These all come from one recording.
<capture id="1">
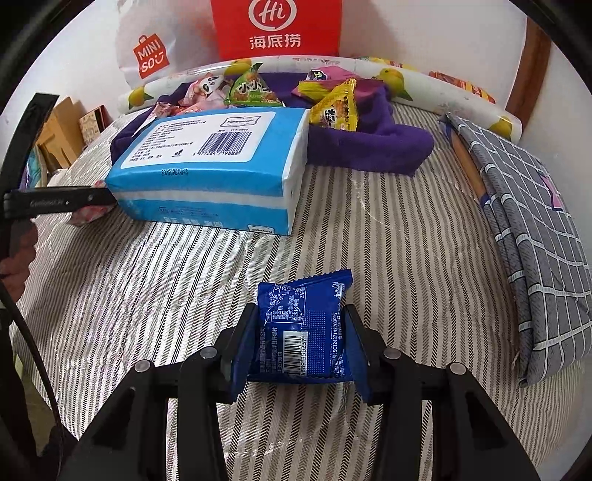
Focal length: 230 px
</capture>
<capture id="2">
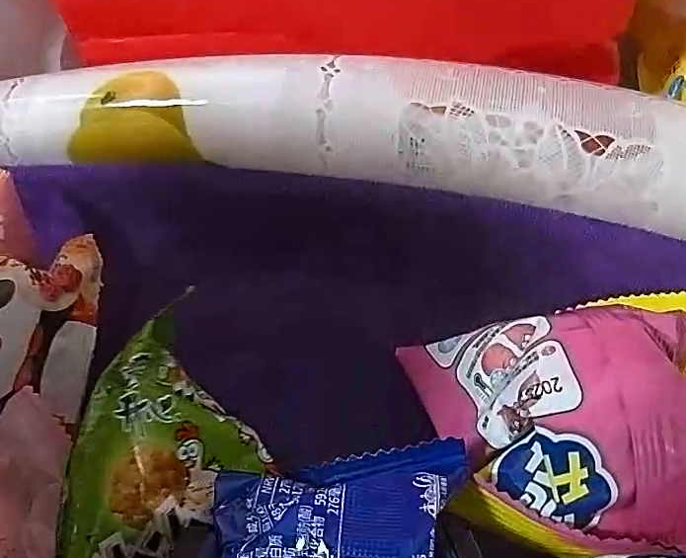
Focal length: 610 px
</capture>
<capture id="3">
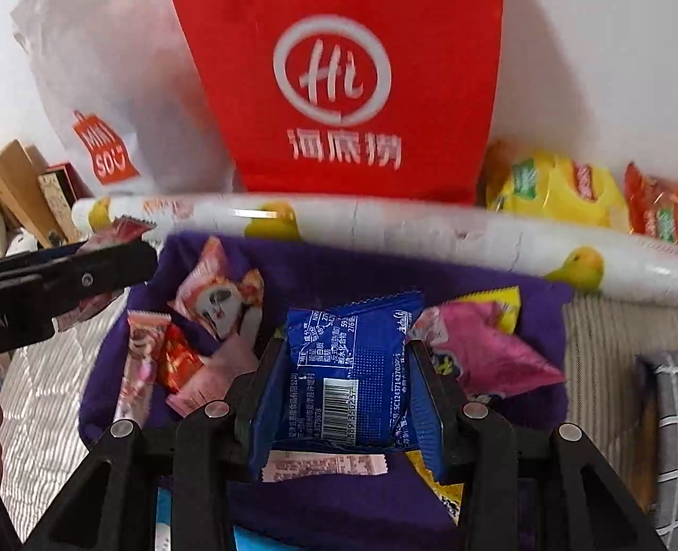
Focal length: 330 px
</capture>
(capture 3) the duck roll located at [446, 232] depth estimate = 22.3 centimeters
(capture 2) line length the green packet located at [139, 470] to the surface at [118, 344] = 9.0 centimeters
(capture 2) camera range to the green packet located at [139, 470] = 11.2 centimeters
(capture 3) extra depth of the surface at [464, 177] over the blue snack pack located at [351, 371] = 13.0 centimeters
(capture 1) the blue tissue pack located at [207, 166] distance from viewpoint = 11.6 centimeters
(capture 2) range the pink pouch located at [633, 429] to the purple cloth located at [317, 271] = 11.4 centimeters
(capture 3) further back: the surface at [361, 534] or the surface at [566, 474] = the surface at [361, 534]
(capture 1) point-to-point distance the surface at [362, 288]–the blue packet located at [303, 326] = 5.3 centimeters
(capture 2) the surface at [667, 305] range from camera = 16.5 centimeters
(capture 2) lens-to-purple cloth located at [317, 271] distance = 19.6 centimeters
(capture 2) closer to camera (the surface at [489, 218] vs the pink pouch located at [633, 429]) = the pink pouch located at [633, 429]
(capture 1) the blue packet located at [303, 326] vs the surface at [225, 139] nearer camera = the blue packet located at [303, 326]
